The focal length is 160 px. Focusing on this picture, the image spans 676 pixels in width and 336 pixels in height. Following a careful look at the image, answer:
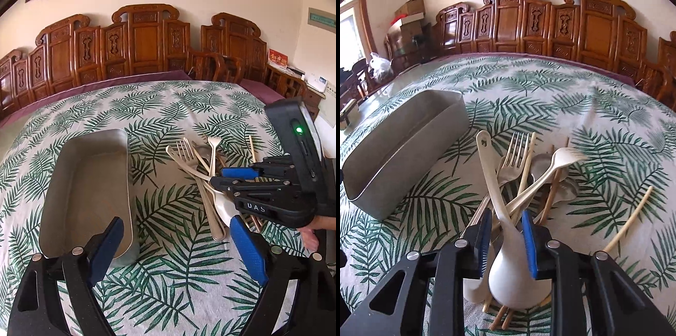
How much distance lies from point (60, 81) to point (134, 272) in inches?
56.61

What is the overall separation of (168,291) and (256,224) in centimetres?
15.5

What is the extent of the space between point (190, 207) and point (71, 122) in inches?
16.10

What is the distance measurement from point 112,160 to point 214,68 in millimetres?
814

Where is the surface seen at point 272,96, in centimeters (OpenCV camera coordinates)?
(74.8, -53.4, 88.5)

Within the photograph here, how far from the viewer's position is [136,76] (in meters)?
1.006

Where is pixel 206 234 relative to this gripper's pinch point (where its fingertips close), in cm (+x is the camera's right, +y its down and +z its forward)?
(4.4, 4.7, 6.7)

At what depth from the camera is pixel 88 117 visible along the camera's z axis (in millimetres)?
403

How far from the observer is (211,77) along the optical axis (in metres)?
0.777

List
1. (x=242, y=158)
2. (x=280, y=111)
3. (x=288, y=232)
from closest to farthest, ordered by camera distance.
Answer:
(x=280, y=111) → (x=288, y=232) → (x=242, y=158)

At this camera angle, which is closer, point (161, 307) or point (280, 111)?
point (280, 111)

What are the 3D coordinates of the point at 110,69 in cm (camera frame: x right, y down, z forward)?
(-45.6, -77.5, 101.3)

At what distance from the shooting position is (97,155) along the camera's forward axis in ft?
0.933

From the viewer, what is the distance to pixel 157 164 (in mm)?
280

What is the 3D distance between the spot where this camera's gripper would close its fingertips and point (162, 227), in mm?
85

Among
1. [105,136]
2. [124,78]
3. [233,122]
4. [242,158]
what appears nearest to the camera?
[105,136]

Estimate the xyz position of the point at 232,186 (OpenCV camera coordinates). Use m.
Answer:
(0.075, 0.021, 0.174)

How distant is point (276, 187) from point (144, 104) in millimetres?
408

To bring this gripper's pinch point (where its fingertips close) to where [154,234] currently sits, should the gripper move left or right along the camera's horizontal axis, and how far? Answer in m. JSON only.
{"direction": "left", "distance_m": 0.026}

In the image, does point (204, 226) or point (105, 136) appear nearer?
point (204, 226)

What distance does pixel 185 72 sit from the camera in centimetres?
110.5

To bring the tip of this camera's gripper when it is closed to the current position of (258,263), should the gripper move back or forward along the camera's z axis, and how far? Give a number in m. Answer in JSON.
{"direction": "back", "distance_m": 0.064}

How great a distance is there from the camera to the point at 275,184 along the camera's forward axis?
13.3cm

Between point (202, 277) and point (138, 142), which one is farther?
point (138, 142)

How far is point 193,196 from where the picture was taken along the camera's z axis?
23.6 cm

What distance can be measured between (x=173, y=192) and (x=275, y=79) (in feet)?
5.098

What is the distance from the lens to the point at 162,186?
0.814ft
